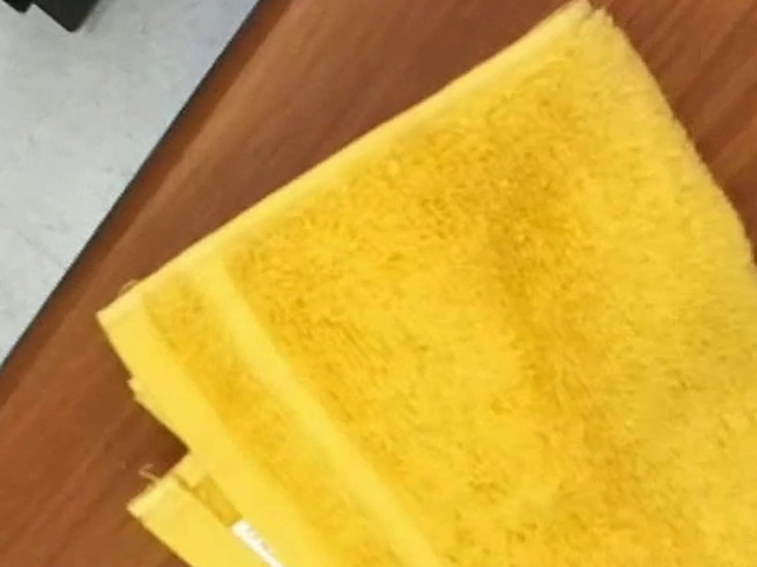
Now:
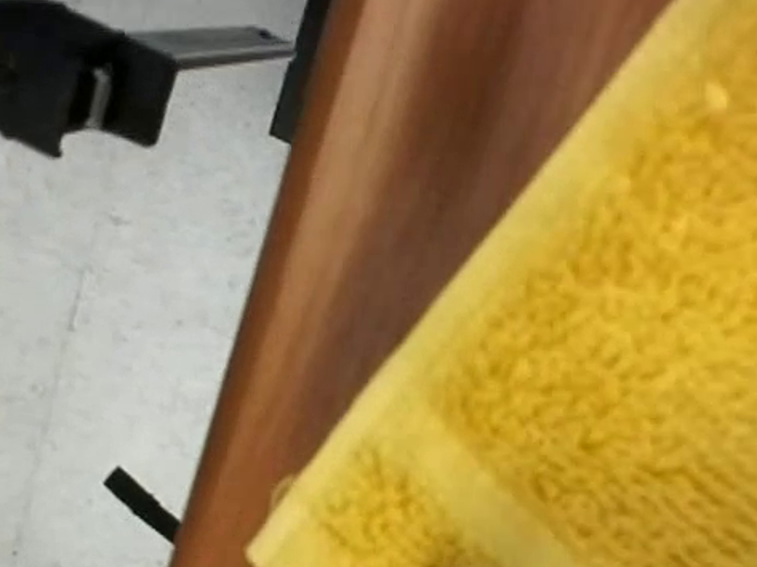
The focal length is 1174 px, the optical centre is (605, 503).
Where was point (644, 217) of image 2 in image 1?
[409, 174]
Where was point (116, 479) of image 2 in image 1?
out of view
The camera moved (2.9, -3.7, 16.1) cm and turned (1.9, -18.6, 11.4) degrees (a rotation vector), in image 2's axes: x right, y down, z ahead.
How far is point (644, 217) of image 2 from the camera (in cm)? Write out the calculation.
Same point in image 1: (409, 174)
Lens distortion: small
With the camera's turn undone = (409, 174) rotated by (-1.9, 18.6, -11.4) degrees = (734, 225)
Parallax in x = 734 − 644 = 90 px
Pixels from centre = 734 − 605 = 129 px
Depth = (focal length × move right − pixels from centre × move ahead) ÷ parallax = (1174 × 2.9 − 129 × 16.1) ÷ 90 = (3404.6 − 2076.9) ÷ 90 = 1327.7 ÷ 90 = 14.8 cm
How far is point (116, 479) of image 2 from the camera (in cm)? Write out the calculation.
Same point in image 1: out of view, so can't triangulate
Estimated depth ≈ 106.7 cm
